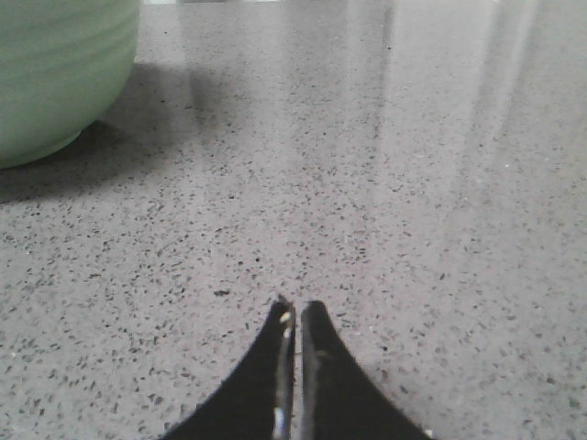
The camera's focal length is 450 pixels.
### Which sits further from the lens, point (x=183, y=390) or the bowl @ (x=59, y=69)?
(A) the bowl @ (x=59, y=69)
(B) point (x=183, y=390)
A

### please estimate depth for point (x=20, y=274)
(A) 644mm
(B) 347mm
(C) 187mm
C

### Check whether point (x=190, y=281) lies at a greater depth than point (x=108, y=363).
(A) No
(B) Yes
B

### Which would the camera see as farther away: point (x=102, y=82) or point (x=171, y=249)?
(A) point (x=171, y=249)
(B) point (x=102, y=82)
B

### Work out how far point (x=27, y=130) is from the camera's viewpoint.
(A) 218mm
(B) 105mm
(C) 51mm
(D) 453mm
A

